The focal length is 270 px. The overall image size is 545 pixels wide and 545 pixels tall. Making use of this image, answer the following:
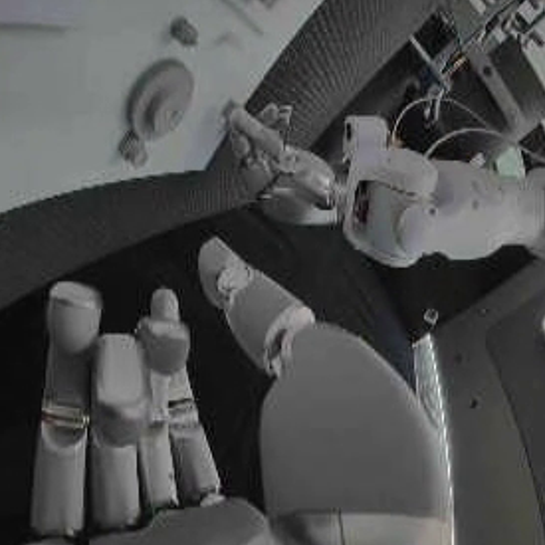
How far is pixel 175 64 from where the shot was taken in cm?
18.3

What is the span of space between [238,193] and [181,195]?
0.234 metres

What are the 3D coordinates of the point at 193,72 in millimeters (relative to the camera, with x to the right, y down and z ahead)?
(-63, -147, 216)

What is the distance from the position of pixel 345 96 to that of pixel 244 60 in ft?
1.481

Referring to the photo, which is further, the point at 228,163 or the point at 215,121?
the point at 228,163

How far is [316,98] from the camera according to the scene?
1.647ft

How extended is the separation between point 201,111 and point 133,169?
0.283 feet

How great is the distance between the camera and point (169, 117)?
0.202 metres

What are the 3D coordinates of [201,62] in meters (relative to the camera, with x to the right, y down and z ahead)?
(-0.055, -0.152, 0.212)

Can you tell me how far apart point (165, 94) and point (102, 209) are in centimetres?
13.0

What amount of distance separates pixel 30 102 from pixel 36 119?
0.043ft

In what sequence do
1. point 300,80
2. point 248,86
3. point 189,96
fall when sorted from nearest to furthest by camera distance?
1. point 189,96
2. point 248,86
3. point 300,80

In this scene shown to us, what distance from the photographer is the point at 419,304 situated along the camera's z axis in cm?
320.9

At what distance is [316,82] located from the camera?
441 millimetres

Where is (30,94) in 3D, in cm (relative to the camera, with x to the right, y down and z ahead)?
(-12.9, -9.3, 10.4)

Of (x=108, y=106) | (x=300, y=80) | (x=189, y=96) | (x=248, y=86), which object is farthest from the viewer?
(x=300, y=80)

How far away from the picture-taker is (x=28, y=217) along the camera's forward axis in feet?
0.527

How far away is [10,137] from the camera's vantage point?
0.107m

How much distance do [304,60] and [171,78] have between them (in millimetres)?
240

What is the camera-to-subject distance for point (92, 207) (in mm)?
232

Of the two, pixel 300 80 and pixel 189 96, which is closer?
pixel 189 96

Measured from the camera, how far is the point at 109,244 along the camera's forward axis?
0.315m
